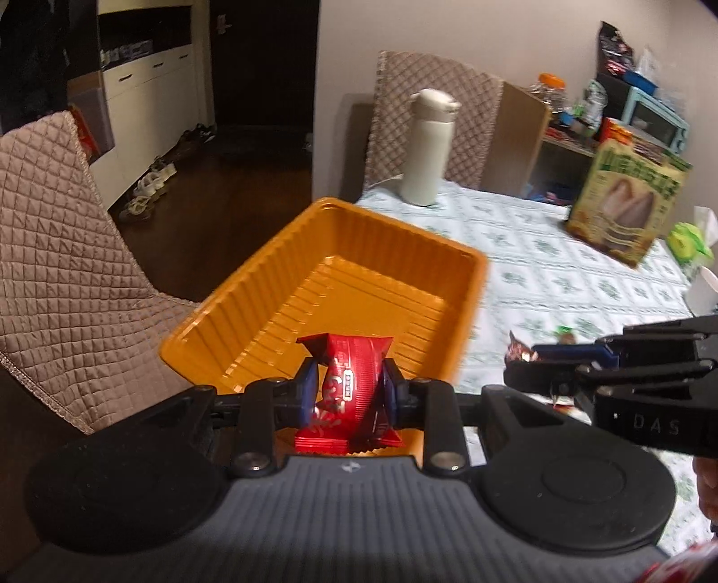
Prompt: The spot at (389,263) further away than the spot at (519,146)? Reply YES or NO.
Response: NO

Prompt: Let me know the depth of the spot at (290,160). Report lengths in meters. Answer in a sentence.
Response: From the viewpoint of this photo, the spot at (290,160) is 2.28 meters away.

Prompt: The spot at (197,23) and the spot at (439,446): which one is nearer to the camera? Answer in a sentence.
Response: Comparing the spot at (197,23) and the spot at (439,446), the smaller distance from the camera belongs to the spot at (439,446).

